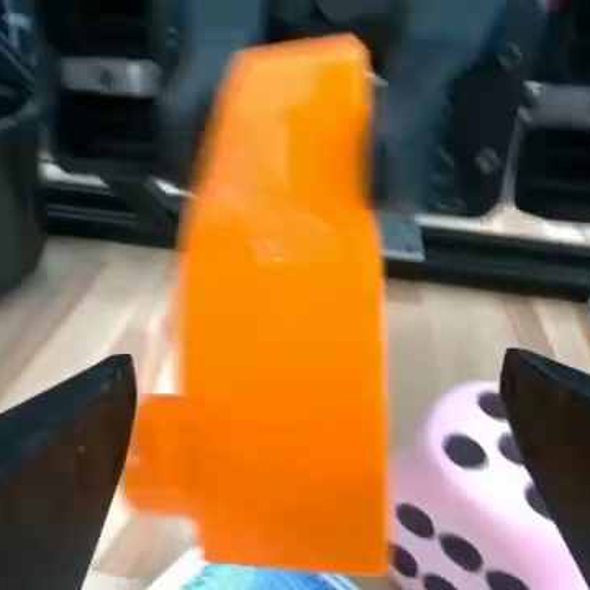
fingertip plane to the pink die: 5 cm.
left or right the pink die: Right.
